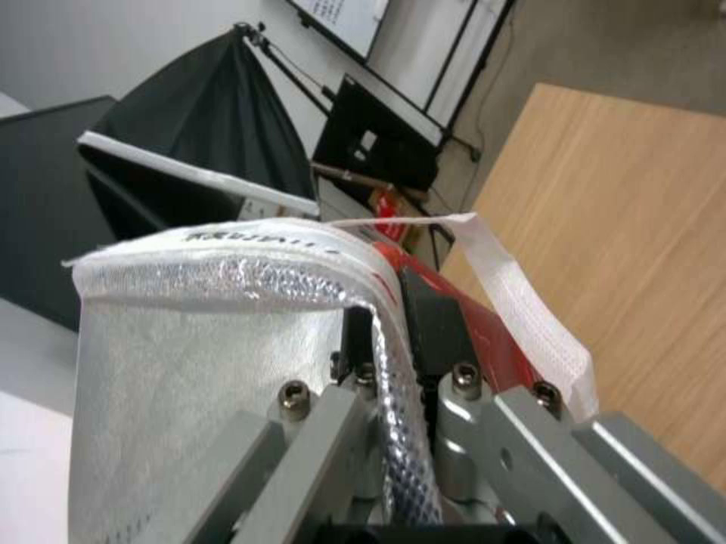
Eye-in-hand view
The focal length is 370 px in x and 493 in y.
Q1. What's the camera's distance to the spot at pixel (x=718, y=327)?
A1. ~28 centimetres

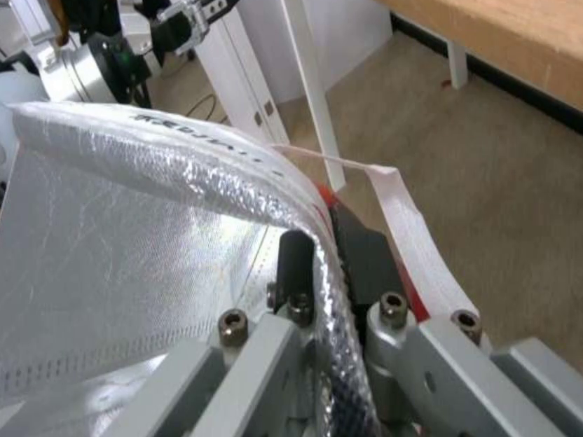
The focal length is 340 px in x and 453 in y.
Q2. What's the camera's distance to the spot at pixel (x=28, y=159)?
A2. ~17 centimetres

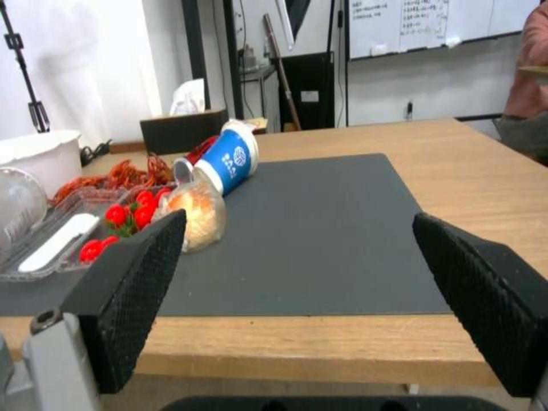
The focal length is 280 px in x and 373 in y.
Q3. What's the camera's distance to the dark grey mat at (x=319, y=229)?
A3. ~36 centimetres

